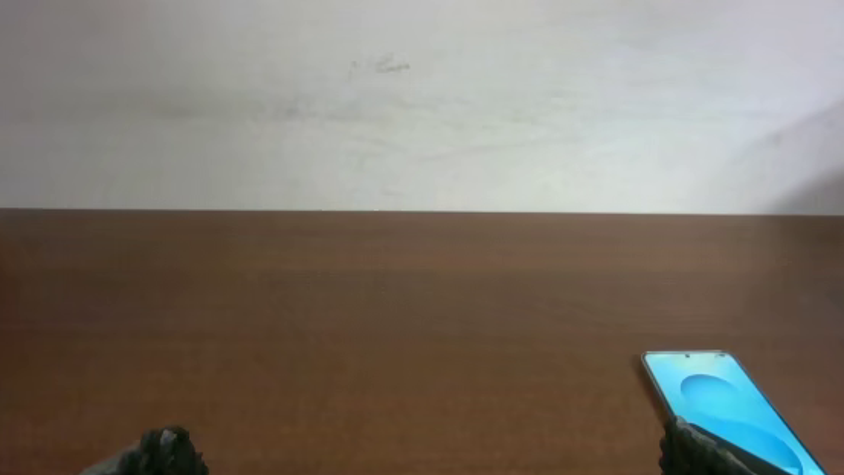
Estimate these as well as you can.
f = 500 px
**State whether the phone appears left or right of the gripper. Tell me briefly.**
Right!

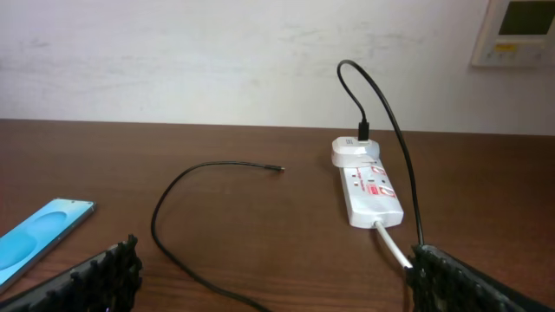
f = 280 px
**State whether the phone appears left or right of the gripper. Tell me briefly.**
Left!

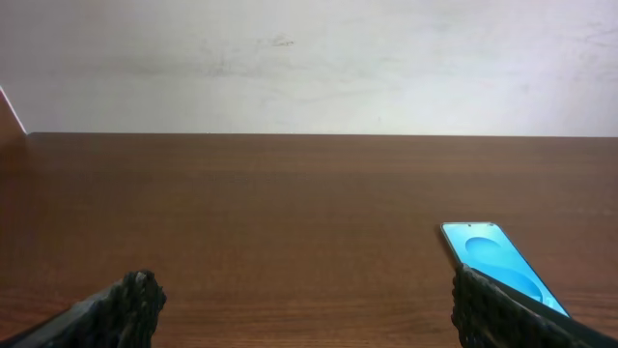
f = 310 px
**State whether the phone appears left or right of the gripper. Tell me briefly.**
Right!

